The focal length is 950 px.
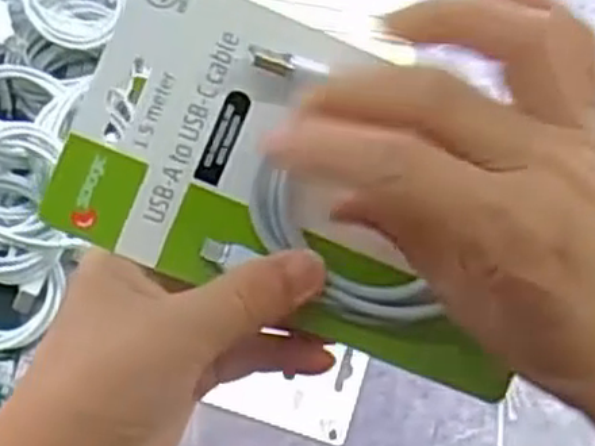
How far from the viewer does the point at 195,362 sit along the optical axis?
0.313m

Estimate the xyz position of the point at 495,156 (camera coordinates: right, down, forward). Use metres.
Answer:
(0.055, -0.019, 0.262)

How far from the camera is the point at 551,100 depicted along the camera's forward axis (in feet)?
0.893

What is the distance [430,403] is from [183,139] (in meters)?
0.389

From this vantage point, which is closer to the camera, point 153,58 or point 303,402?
point 153,58

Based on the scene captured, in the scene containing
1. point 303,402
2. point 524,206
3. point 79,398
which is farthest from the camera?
point 303,402

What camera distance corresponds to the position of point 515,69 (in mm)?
273

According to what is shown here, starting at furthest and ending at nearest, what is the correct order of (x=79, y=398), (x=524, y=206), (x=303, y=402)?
(x=303, y=402) → (x=79, y=398) → (x=524, y=206)

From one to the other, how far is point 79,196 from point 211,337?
0.222 ft

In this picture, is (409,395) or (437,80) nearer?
(437,80)

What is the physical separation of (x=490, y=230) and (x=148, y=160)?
0.417 ft

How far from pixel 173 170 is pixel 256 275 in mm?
49

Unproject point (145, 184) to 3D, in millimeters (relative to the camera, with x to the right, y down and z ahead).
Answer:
(-53, -13, 328)

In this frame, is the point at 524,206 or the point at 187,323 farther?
the point at 187,323

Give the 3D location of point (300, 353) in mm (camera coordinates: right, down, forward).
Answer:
(1, 47, 339)

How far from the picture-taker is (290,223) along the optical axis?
326 mm

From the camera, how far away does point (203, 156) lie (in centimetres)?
33.0

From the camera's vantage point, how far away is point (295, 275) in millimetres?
318

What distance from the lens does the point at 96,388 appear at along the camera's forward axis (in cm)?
30.1

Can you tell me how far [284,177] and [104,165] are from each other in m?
0.063

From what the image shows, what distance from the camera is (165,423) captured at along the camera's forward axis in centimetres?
31.7

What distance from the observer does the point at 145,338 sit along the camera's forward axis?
306 mm
